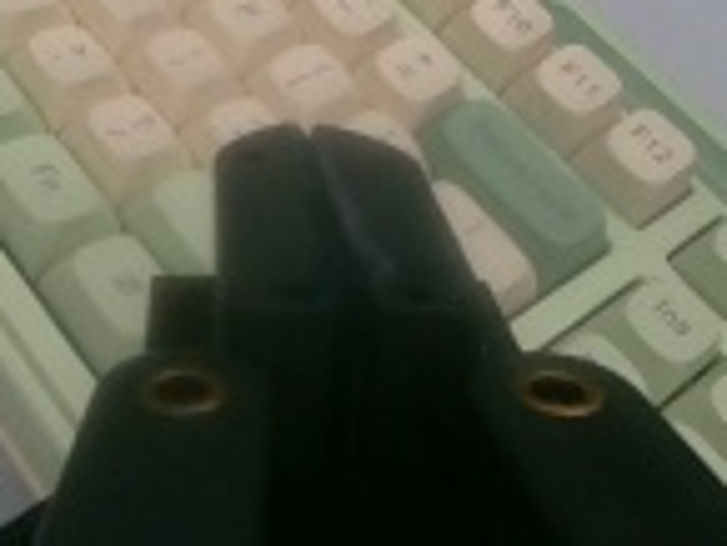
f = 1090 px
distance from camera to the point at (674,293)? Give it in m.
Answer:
0.20
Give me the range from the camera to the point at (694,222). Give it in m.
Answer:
0.22
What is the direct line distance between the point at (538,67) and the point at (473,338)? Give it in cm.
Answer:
14
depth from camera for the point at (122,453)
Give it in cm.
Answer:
7
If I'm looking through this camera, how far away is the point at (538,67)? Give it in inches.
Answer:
9
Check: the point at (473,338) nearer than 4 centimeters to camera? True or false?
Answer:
False.
